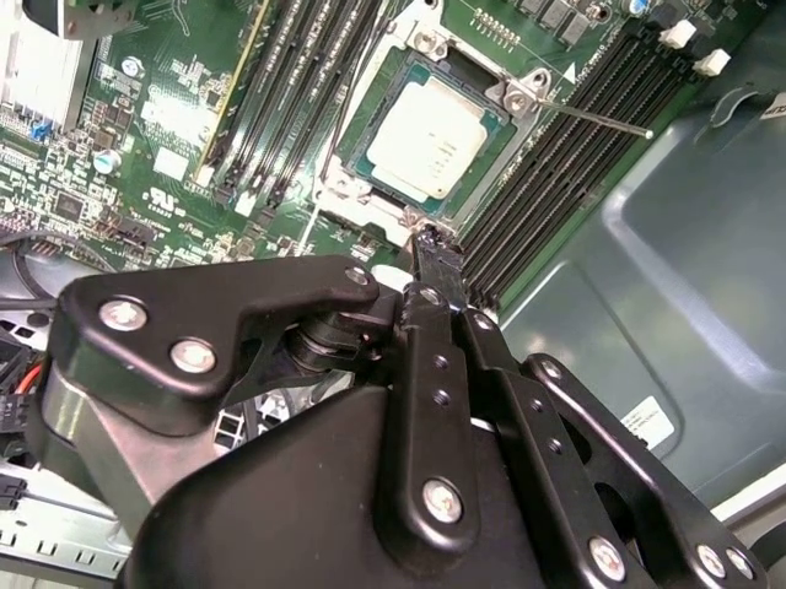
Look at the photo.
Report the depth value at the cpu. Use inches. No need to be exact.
8 inches
